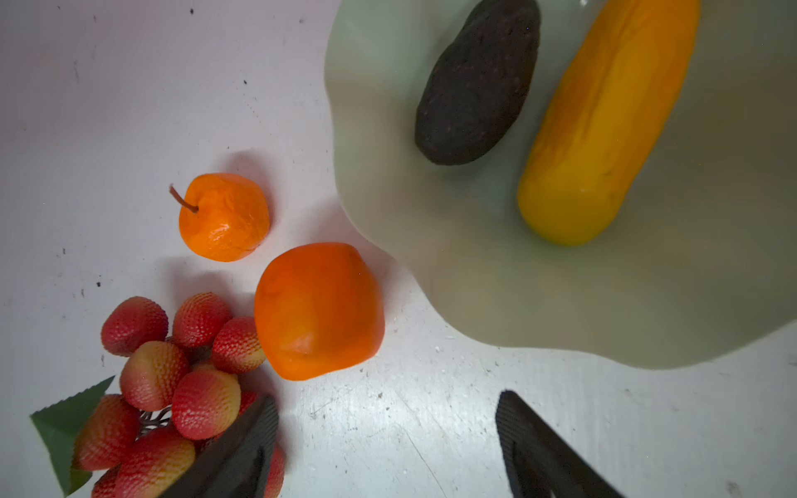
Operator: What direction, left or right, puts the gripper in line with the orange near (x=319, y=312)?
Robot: left
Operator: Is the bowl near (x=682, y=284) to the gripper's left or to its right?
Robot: right
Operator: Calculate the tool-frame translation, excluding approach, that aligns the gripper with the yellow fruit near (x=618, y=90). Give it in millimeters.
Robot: 103 mm right and 90 mm up
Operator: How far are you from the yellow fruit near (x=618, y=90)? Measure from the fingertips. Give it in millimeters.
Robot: 155 mm
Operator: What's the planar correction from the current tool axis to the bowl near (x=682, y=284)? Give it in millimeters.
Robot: 127 mm right and 22 mm up
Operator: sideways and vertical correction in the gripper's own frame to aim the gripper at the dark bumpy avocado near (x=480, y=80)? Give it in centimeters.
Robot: 4.8 cm right and 9.5 cm up
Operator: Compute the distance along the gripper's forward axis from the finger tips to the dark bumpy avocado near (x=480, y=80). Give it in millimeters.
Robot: 89 mm
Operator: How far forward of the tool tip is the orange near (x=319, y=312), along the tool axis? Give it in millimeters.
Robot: 47 mm
